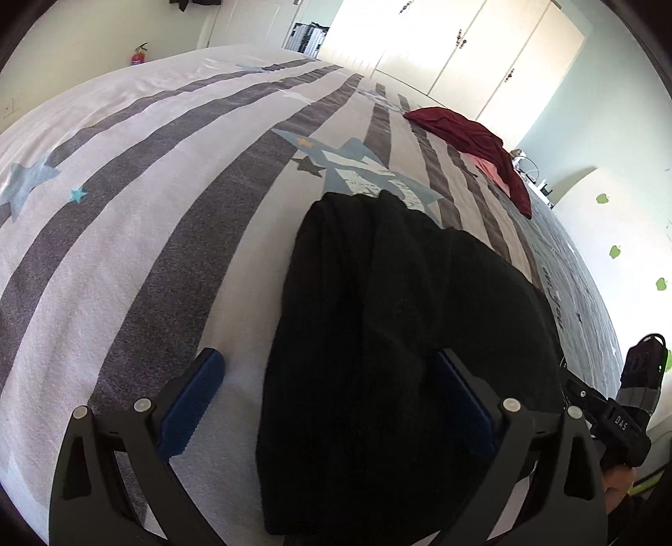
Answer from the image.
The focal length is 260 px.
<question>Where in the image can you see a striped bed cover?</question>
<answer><139, 235></answer>
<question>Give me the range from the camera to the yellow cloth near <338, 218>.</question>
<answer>I'd need a view that shows the yellow cloth, and this one doesn't.</answer>
